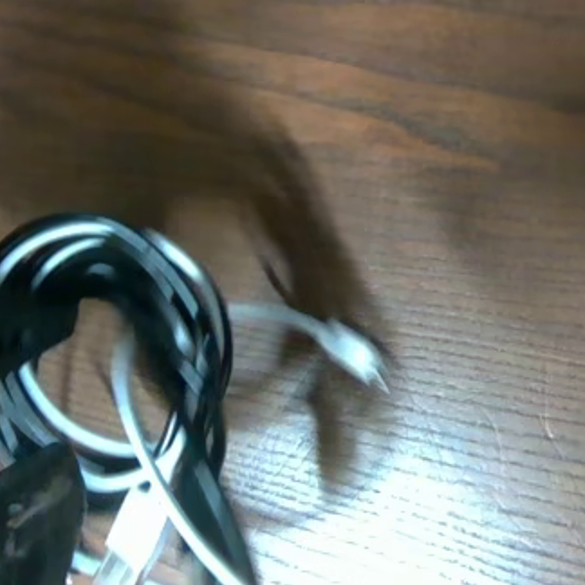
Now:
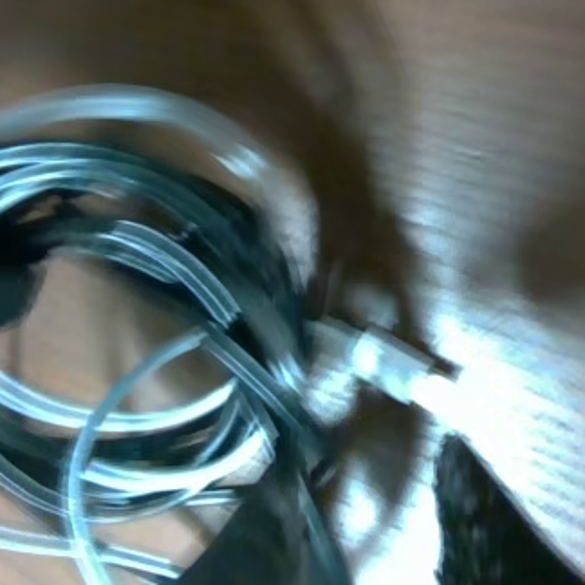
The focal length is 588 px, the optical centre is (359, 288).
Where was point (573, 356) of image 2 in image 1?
[372, 445]
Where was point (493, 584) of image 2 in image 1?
on the gripper
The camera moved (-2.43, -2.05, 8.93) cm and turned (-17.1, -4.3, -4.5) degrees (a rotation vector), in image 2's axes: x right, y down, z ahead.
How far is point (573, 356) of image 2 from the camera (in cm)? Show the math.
Same point in image 1: (372, 445)
Lens distortion: small
Without the rotation = (372, 445) rotated by (17.1, 4.3, 4.5) degrees = (410, 268)
Shift in x = 410 - 573 = -163 px
Pixels from centre = 410 - 359 = 51 px
Depth = (focal length · move right - pixels from centre · move ahead) / shift = (588 · (-2.43) - 51 · 8.93) / (-163) = (-1428.84 - 455.43) / (-163) = -1884.27 / (-163) = 11.6 cm
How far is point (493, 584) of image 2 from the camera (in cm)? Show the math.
Same point in image 1: it moves with the camera, so can't triangulate
Depth by eye ≈ 6.0 cm
